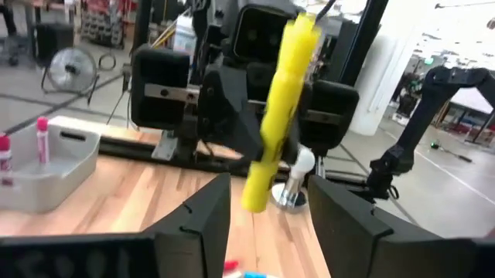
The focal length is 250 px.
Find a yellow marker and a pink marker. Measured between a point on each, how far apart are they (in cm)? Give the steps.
Yellow marker: pixel (302, 33), depth ≈ 12.0 cm
Pink marker: pixel (42, 123), depth ≈ 48.9 cm
Difference across the image ≈ 43.5 cm
Depth difference = 48.9 − 12.0 = 36.9 cm
Distance = √(difference across the image² + depth difference²) = √(43.5² + 36.9²) = 57.0 cm
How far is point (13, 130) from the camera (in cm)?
207.0
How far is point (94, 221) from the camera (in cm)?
44.9
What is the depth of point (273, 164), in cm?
14.6
